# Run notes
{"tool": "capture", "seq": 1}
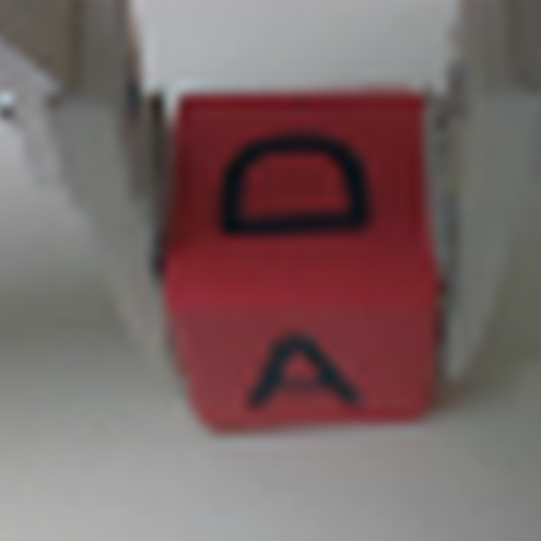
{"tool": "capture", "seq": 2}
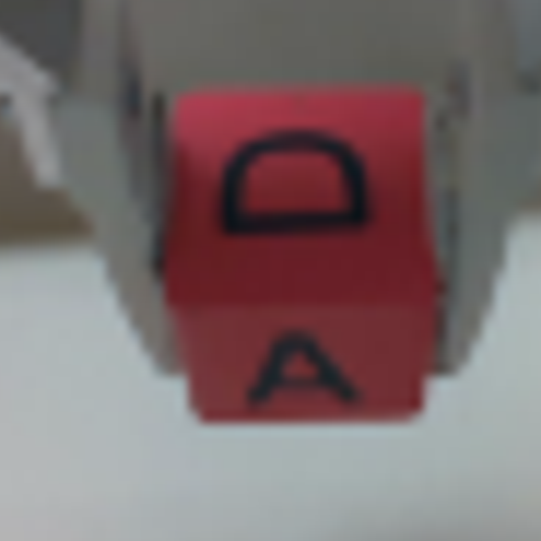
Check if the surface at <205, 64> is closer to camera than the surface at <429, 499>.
nope
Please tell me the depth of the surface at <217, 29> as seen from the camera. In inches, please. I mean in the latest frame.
about 16.8 inches
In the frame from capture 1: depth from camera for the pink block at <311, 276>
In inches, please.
about 6.8 inches
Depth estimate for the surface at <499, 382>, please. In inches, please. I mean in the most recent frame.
about 11.4 inches
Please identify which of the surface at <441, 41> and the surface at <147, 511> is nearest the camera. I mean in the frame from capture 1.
the surface at <147, 511>
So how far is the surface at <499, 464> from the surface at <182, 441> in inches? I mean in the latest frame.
about 2.8 inches
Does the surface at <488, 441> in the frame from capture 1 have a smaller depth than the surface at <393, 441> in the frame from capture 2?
yep
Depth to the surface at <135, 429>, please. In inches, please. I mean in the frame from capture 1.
about 7.4 inches
